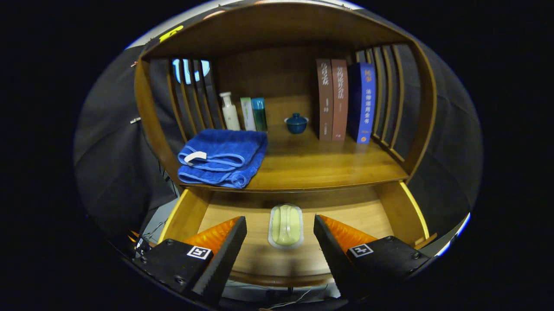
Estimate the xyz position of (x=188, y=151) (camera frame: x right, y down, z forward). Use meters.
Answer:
(-0.200, -0.025, 0.261)

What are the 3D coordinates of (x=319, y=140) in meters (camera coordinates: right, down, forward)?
(0.113, -0.068, 0.389)

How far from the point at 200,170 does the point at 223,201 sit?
0.163 m

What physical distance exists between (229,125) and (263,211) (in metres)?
0.311

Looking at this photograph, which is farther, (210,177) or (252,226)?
(252,226)

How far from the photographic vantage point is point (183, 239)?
0.707ft

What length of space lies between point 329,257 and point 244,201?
318 millimetres

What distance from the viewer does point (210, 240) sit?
83 millimetres

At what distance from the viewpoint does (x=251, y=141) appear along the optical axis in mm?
294

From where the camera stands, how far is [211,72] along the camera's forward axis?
0.376m

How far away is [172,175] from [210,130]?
0.544 feet

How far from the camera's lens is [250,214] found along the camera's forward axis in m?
0.327

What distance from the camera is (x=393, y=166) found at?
0.248 m

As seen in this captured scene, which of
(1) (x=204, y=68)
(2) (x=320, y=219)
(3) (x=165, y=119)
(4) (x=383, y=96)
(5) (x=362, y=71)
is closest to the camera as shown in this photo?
(2) (x=320, y=219)

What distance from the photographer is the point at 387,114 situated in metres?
0.268

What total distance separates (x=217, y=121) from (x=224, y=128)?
41 mm

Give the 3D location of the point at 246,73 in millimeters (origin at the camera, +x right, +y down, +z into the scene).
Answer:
(-121, -362, 404)

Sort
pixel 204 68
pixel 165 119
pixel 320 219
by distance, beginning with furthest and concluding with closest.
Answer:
pixel 165 119 > pixel 204 68 > pixel 320 219

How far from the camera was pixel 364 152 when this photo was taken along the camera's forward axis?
311 millimetres

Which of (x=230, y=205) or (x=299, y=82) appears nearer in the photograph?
(x=230, y=205)

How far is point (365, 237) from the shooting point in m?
0.079

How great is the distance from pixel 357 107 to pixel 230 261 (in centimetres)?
42.2
